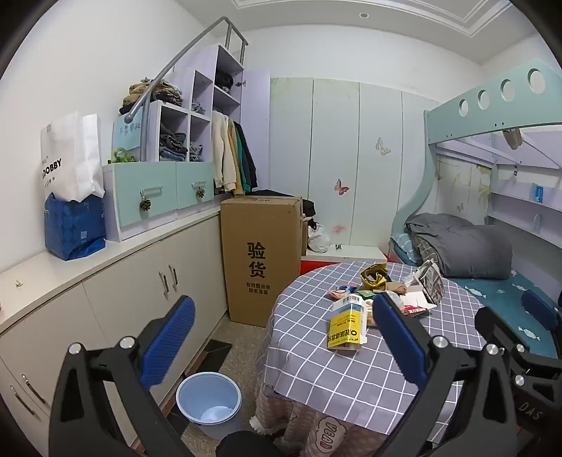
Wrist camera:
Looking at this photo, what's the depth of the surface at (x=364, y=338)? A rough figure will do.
Around 0.3m
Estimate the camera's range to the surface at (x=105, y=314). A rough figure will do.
Around 0.5m
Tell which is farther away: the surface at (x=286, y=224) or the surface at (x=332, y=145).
The surface at (x=332, y=145)
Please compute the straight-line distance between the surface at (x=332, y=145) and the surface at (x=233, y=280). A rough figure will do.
Around 1.3m
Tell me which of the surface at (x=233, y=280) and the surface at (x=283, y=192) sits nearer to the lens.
The surface at (x=233, y=280)
